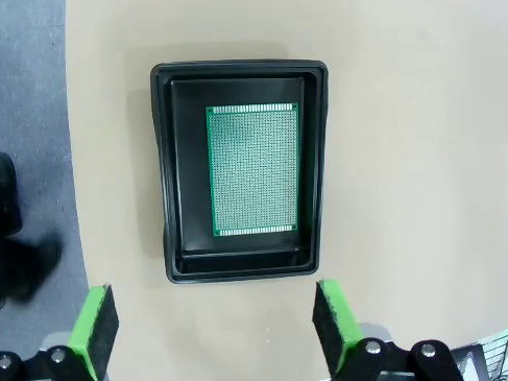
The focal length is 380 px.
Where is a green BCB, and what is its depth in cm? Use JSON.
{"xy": [254, 169], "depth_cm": 33.0}
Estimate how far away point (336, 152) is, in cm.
33.4
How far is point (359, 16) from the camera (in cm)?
30.0
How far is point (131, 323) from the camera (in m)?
0.371
